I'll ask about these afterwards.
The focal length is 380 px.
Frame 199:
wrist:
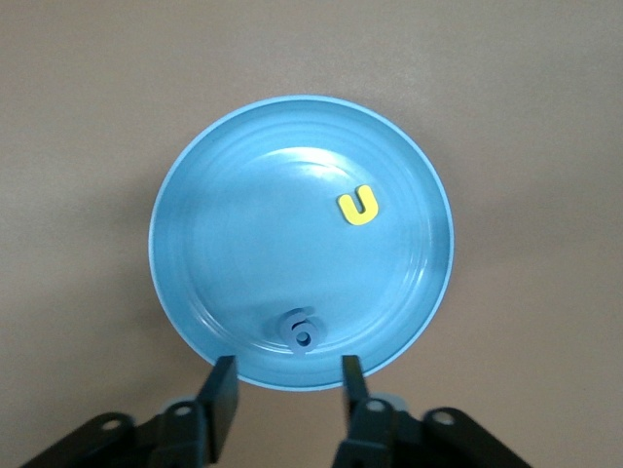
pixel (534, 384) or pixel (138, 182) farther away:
Pixel (534, 384).
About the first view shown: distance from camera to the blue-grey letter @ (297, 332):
27.1 centimetres.
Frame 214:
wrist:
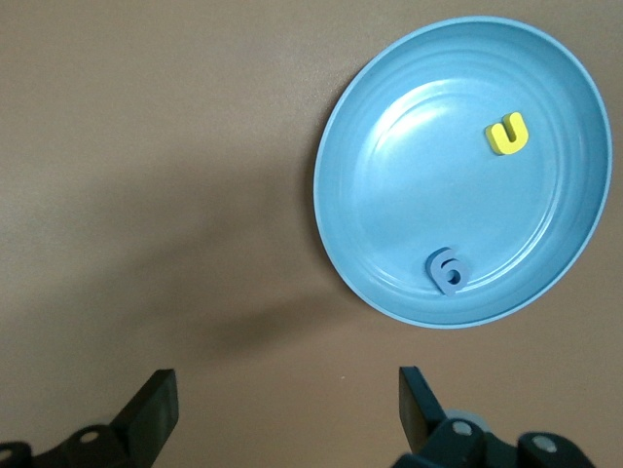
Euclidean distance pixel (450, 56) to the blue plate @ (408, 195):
9.0 centimetres.
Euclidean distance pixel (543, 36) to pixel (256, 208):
20.3 centimetres.
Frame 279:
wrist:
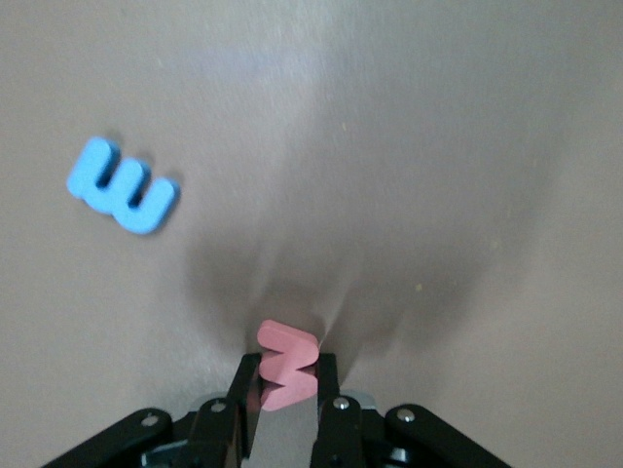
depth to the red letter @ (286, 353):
14.9 centimetres.
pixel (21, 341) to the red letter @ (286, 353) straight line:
11.4 centimetres.
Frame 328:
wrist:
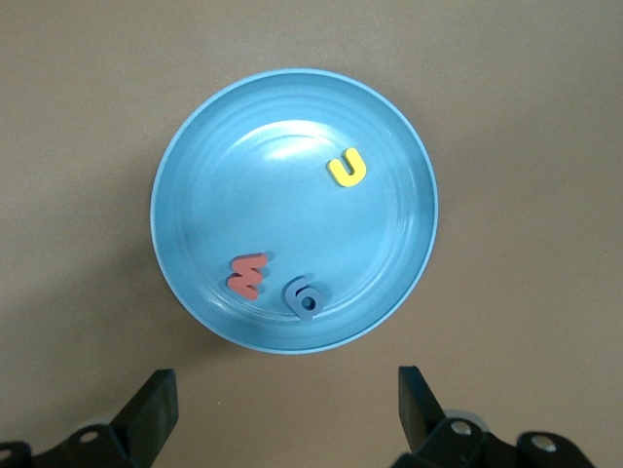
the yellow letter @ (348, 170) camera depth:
27.4 centimetres.
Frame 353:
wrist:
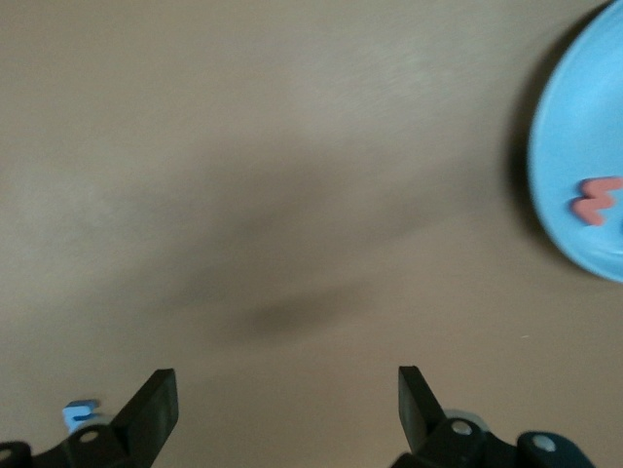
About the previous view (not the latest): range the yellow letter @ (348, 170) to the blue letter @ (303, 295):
9.9 centimetres.
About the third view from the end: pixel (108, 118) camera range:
14.5 centimetres.
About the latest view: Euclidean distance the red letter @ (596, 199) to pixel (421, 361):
17.4 centimetres.
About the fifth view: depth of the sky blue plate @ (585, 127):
25.1 centimetres.
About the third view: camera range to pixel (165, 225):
15.1 centimetres.
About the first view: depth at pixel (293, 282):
27.0 centimetres.
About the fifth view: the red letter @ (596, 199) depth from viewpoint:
25.7 centimetres.
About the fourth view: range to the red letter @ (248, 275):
27.5 centimetres.
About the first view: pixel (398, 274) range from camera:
27.0 centimetres.
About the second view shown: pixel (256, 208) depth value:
25.5 centimetres.
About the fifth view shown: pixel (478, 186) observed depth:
26.8 centimetres.
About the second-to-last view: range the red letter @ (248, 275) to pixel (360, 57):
17.4 centimetres.
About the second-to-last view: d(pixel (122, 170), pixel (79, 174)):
2.8 centimetres.
